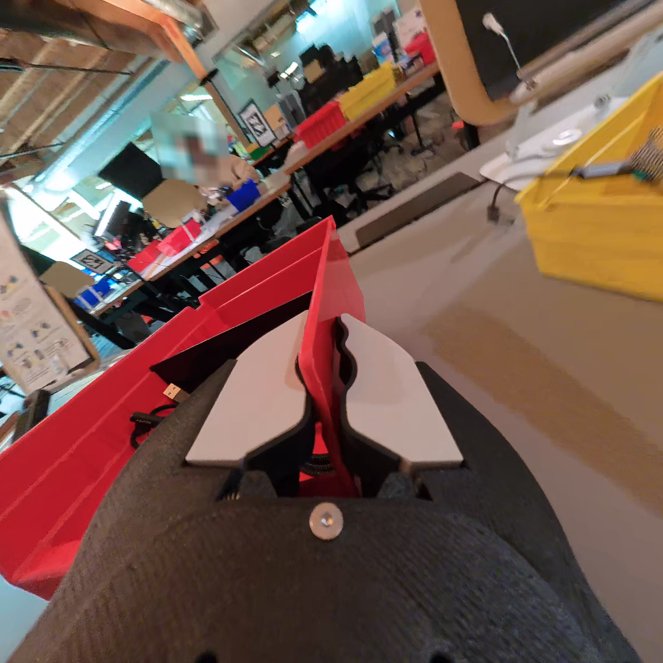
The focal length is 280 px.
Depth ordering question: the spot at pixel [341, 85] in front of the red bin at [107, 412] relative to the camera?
Nope.
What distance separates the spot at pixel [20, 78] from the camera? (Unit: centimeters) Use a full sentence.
In this image, the depth of the spot at pixel [20, 78] is roughly 395.7 centimeters.
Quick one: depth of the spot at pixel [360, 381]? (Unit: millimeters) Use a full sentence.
The camera is separated from the spot at pixel [360, 381] by 85 millimeters.
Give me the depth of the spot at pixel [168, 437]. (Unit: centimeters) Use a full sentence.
The spot at pixel [168, 437] sits 6.9 centimeters from the camera.
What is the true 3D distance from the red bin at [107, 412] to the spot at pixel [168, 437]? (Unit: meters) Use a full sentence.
distance from the red bin at [107, 412] to the spot at pixel [168, 437] is roughly 0.213 meters
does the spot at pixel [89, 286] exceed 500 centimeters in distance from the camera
Nope.
